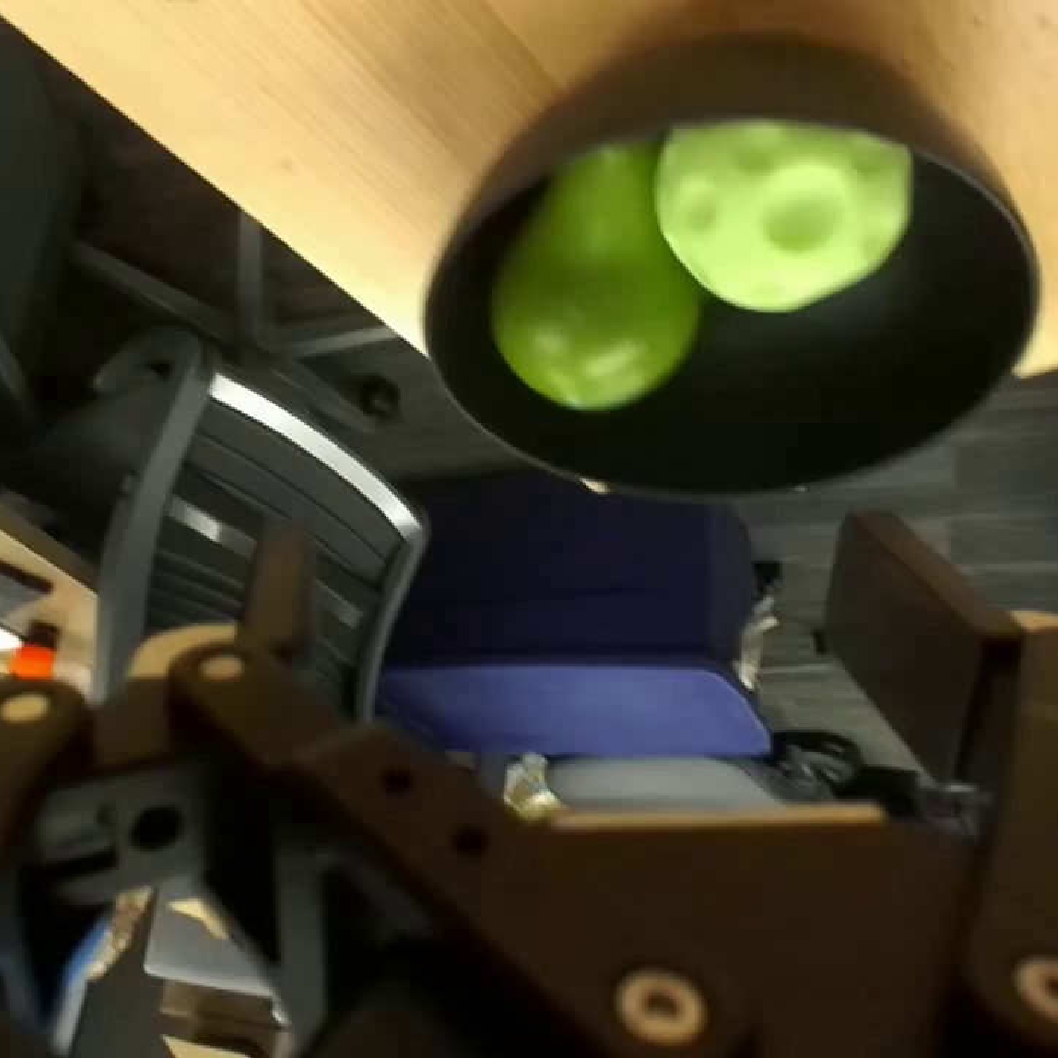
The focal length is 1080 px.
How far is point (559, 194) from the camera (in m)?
0.316
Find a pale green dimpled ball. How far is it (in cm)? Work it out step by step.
Location: (785, 196)
Edge pixels: (657, 216), (908, 216)
Apparent size = 908 - 657 = 251 px
Real size ≈ 6.3 cm
Distance from the camera = focal length × real size / apparent size = 1080 × 6.3 / 251 = 27.1 cm
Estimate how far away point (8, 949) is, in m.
0.090
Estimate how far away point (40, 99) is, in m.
1.377
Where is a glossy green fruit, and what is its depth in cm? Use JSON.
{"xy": [595, 299], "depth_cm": 32.3}
